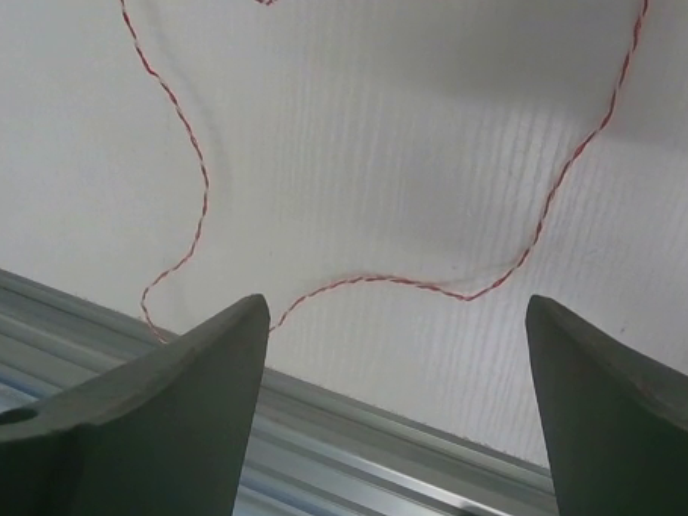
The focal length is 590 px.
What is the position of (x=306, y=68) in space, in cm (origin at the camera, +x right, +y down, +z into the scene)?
(-1.4, -7.1, 22.2)

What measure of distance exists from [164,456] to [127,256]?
242 mm

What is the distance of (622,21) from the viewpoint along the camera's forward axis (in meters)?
0.170

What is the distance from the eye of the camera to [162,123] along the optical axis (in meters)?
0.263

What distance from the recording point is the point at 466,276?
0.236 m

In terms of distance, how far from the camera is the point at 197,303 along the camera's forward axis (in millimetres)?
311

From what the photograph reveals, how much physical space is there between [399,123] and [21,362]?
324mm

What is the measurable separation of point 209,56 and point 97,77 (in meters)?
0.062

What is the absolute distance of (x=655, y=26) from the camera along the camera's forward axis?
0.547ft

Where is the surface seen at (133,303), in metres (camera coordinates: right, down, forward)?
(-0.114, 0.024, 0.332)

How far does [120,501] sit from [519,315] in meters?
0.186

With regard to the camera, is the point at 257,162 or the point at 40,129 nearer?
the point at 257,162

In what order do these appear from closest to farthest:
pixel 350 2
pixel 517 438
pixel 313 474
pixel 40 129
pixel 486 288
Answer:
pixel 350 2 < pixel 486 288 < pixel 517 438 < pixel 40 129 < pixel 313 474

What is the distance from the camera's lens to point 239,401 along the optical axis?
13.0cm

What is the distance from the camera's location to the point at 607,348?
0.104 m

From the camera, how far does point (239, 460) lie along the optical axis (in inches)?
5.11

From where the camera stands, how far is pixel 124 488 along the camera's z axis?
0.079m

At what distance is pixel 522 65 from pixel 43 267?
28.8 centimetres

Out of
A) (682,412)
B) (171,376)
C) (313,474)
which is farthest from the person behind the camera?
(313,474)

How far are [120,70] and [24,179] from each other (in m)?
0.100

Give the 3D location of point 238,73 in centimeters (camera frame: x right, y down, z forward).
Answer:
(-4.1, -7.3, 23.5)

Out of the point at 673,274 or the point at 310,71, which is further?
the point at 310,71
